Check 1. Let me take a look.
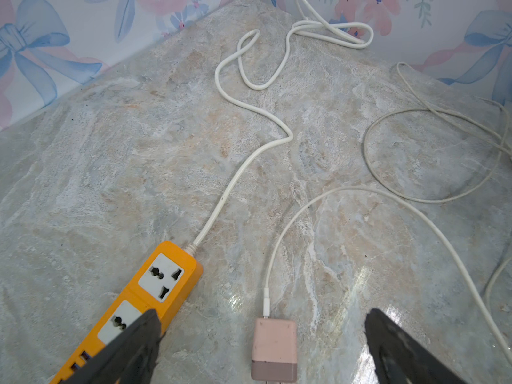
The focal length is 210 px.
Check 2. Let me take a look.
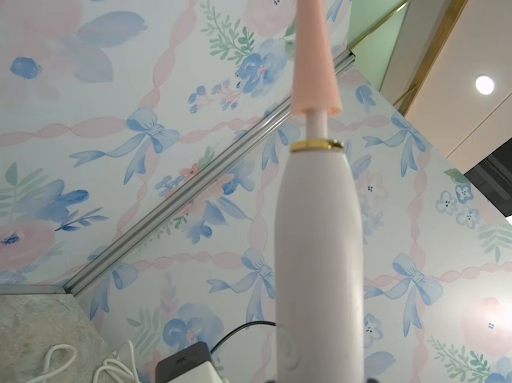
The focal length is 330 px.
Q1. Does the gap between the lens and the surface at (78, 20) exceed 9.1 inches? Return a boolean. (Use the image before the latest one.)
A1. true

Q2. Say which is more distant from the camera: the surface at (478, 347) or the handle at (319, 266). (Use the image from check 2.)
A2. surface at (478, 347)

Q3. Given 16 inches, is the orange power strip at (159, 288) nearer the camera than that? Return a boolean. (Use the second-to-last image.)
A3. true

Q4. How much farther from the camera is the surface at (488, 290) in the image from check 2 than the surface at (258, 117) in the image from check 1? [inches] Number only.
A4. 13.1

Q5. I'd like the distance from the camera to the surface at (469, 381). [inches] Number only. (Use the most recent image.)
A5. 26.1

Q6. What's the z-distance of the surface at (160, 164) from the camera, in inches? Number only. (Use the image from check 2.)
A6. 31.0

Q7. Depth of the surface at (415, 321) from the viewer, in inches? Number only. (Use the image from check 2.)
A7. 28.3

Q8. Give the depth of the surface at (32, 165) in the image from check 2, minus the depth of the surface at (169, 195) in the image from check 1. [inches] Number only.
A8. 11.2

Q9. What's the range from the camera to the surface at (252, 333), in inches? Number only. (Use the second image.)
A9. 31.5

